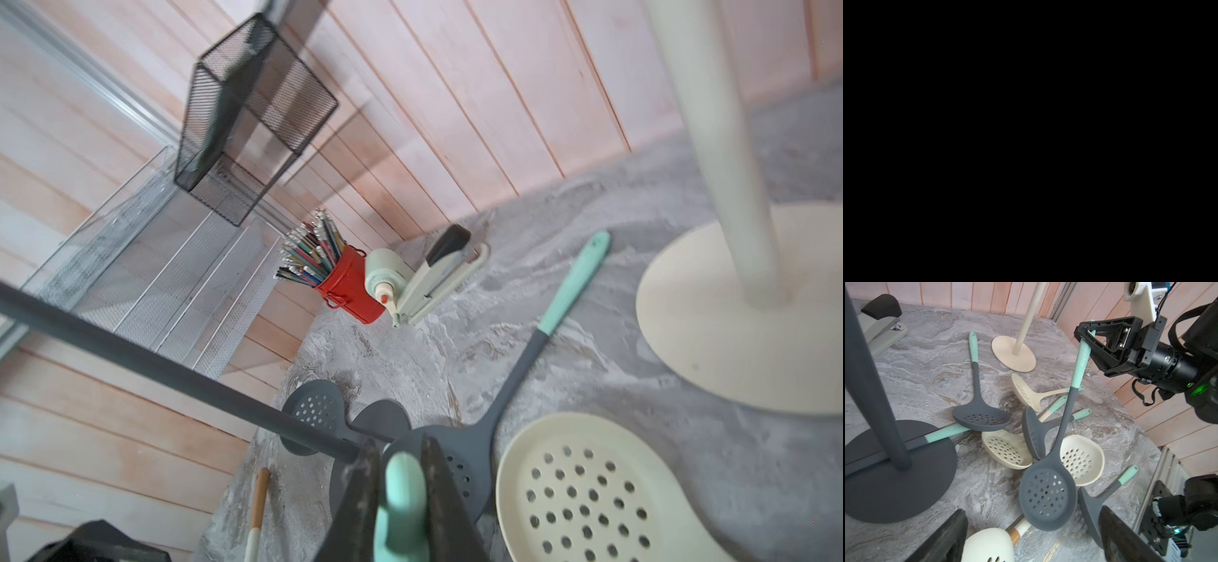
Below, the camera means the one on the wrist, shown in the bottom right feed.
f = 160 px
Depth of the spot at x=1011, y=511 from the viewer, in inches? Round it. Its depth is about 10 in.
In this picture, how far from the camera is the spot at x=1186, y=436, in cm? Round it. I'd estimate 57 cm.
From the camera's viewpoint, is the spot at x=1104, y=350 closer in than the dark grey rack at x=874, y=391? No
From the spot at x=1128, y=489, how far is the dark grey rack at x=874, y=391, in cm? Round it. About 51 cm apart.
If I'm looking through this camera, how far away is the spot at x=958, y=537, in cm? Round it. 8 cm or so.
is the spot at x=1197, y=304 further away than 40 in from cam No
